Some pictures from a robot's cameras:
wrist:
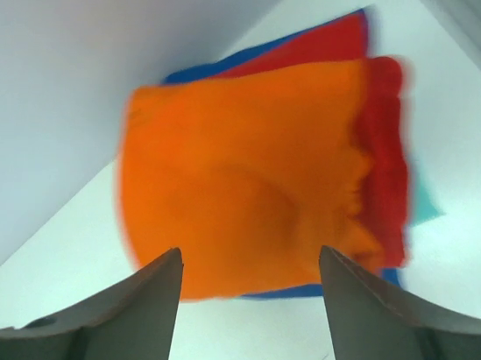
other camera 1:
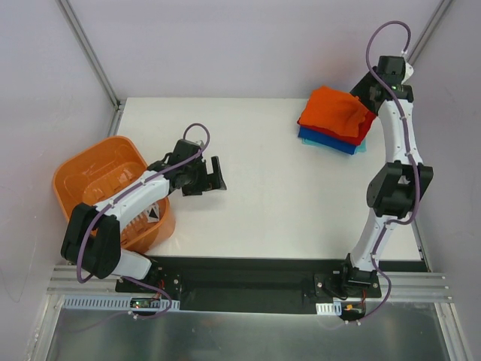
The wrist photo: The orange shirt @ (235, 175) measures 202 millimeters across.
